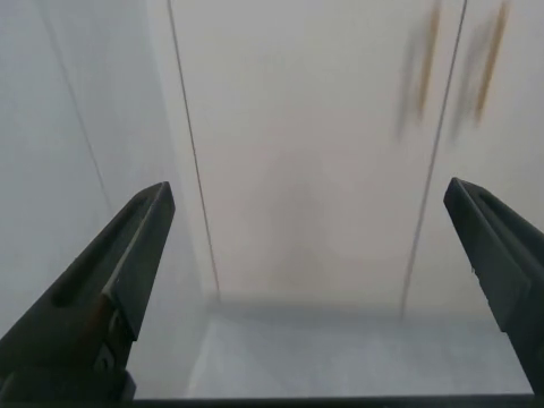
### From where this photo was taken, how far away is the cabinet doors near [308, 170]?
A. 1235 mm B. 620 mm C. 311 mm
B

### Estimate the distance from the camera to the surface at [380, 118].
A. 2521 mm B. 1523 mm C. 921 mm D. 556 mm
D

### In this image, is the surface at [507, 175] over 1400 mm away from the camera?
A. Yes B. No
B

### What depth does the camera see the surface at [357, 353] at?
A. 802 mm B. 1534 mm
A

### how far is the surface at [87, 194] from the surface at [507, 175] in real life
A. 297 mm B. 426 mm C. 612 mm D. 880 mm
C

### Estimate depth: the surface at [387, 60].
A. 1619 mm B. 1102 mm C. 750 mm D. 510 mm
D

